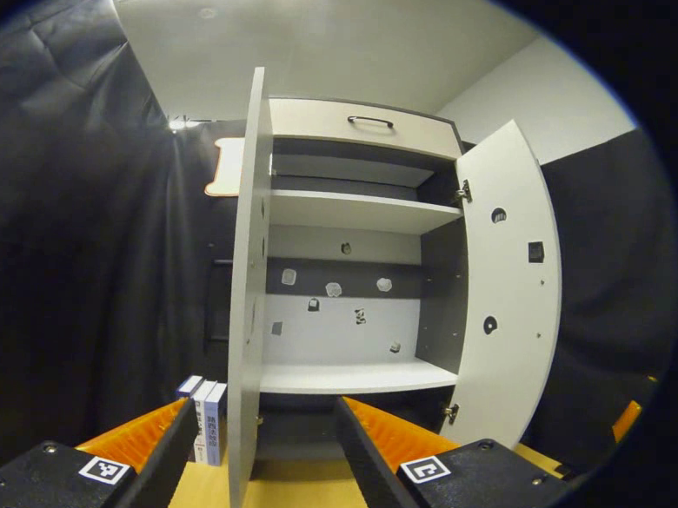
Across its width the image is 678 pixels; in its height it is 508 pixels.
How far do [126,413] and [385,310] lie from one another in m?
0.905

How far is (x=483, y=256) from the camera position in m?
0.553

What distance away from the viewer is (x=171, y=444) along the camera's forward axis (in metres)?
0.071

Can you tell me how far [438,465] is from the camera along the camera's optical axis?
0.063 meters

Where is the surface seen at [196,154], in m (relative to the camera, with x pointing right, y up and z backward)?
(-0.547, 0.485, -0.965)

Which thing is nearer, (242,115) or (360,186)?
(360,186)

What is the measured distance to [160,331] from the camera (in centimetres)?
80.0

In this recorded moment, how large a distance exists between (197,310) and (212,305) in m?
0.060

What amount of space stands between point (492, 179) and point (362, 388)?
567 mm

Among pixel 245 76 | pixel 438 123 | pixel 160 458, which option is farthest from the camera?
pixel 245 76

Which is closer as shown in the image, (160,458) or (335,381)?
(160,458)

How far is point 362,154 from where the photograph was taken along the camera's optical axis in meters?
0.668

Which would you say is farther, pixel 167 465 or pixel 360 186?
pixel 360 186

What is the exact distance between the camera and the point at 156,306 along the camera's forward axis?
2.555 feet

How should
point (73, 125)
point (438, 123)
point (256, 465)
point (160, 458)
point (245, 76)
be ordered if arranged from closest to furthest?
point (160, 458)
point (73, 125)
point (256, 465)
point (438, 123)
point (245, 76)

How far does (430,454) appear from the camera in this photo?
0.078 meters

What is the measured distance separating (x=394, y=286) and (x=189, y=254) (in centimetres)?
71.6

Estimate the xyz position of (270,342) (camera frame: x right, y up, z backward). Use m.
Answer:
(-0.197, -0.303, -0.776)

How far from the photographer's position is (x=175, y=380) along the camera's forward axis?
2.542 feet

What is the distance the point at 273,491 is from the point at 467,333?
628 mm

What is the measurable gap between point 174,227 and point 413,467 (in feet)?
3.442

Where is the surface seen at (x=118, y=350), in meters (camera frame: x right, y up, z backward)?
(-0.606, -0.305, -0.554)

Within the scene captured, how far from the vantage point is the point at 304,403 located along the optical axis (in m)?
0.721
